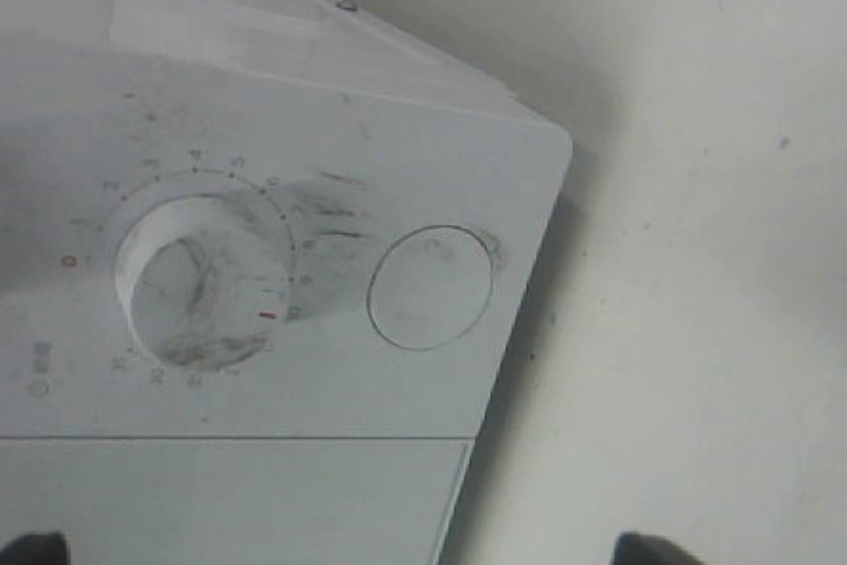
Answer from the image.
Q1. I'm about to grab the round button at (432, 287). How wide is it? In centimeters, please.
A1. roughly 3.5 cm

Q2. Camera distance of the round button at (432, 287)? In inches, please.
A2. roughly 9.7 in

